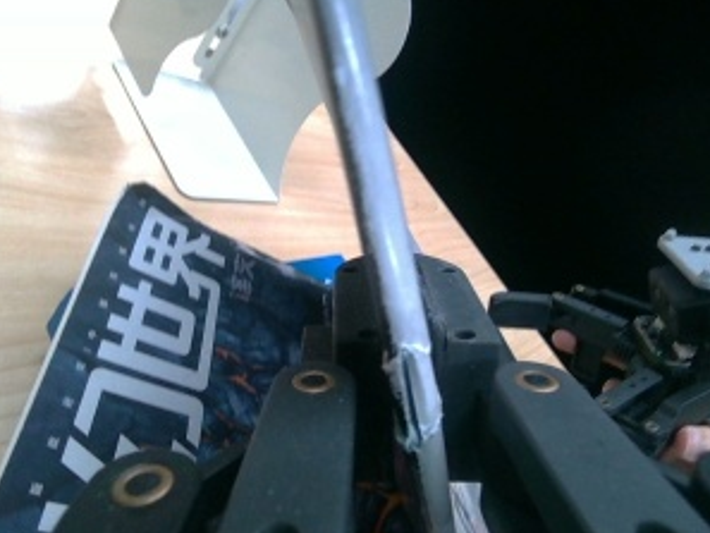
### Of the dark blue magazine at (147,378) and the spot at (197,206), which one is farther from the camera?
spot at (197,206)

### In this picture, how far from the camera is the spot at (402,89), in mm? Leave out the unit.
1541

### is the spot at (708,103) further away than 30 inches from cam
Yes

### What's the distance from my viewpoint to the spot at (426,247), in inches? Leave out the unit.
20.6

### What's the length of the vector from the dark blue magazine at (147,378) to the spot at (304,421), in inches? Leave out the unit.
5.1

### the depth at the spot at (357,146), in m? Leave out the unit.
0.066

